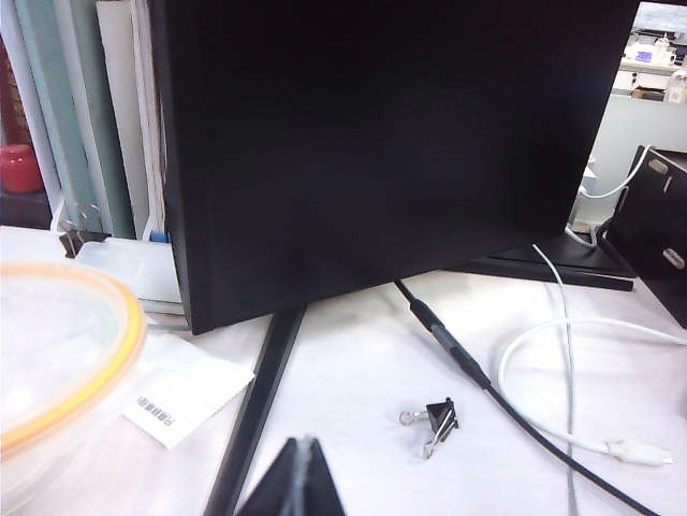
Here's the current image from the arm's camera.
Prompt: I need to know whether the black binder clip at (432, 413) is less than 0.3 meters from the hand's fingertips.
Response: yes

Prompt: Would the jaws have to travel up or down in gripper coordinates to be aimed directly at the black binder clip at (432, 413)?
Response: down

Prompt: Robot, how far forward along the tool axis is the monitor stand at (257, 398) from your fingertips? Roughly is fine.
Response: 0.17 meters

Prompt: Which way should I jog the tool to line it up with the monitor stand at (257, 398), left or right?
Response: left

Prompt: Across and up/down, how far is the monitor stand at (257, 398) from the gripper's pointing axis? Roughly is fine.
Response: left: 0.05 meters, down: 0.15 meters

